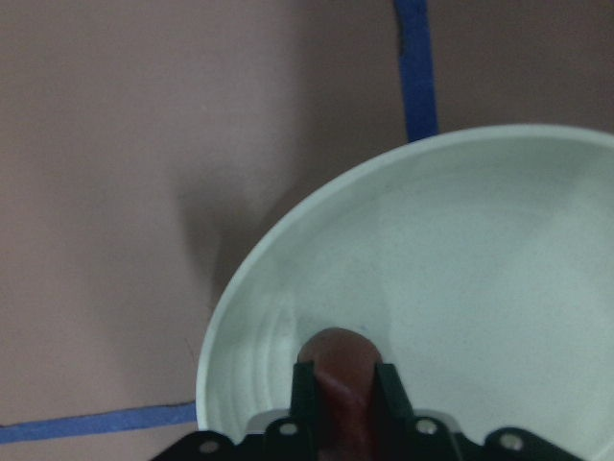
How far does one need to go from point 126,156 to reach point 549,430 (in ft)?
0.65

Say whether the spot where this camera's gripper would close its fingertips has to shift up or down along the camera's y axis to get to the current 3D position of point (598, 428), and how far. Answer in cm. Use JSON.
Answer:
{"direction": "down", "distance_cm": 2.4}

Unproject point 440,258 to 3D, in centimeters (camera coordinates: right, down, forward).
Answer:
(4.6, 1.0, 15.9)

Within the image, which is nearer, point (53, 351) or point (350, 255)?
point (350, 255)

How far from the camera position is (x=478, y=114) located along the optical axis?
0.14 meters

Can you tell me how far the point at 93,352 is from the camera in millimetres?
178

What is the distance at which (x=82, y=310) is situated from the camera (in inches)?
6.75

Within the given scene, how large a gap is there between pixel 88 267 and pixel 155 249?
0.089 feet

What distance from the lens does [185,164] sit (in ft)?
0.50

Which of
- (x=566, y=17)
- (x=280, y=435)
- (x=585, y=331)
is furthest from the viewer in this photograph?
(x=585, y=331)

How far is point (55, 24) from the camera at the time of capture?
0.449ft

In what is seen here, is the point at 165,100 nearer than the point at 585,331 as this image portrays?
Yes

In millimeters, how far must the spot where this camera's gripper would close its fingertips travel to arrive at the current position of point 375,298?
35

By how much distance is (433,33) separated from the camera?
0.448ft

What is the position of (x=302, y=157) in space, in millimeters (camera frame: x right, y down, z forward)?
(-3, -24, 150)

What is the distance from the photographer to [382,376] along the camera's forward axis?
145mm

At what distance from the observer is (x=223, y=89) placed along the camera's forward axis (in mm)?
143

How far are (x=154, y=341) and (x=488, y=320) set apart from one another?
0.425 ft

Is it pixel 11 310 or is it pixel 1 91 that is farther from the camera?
pixel 11 310

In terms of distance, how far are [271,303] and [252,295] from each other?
12 millimetres

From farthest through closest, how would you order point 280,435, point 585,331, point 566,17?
point 585,331 → point 566,17 → point 280,435

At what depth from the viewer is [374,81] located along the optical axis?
5.56 inches

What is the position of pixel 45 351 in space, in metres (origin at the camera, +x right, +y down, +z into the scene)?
(-0.107, 0.049, 0.178)

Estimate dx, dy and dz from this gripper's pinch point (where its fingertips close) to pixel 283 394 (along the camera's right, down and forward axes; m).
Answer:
(-0.023, 0.007, 0.016)

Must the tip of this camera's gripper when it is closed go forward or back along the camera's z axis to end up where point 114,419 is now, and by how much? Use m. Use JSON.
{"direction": "forward", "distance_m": 0.029}

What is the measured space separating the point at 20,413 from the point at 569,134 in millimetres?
232

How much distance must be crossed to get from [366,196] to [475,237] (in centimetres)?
4.5
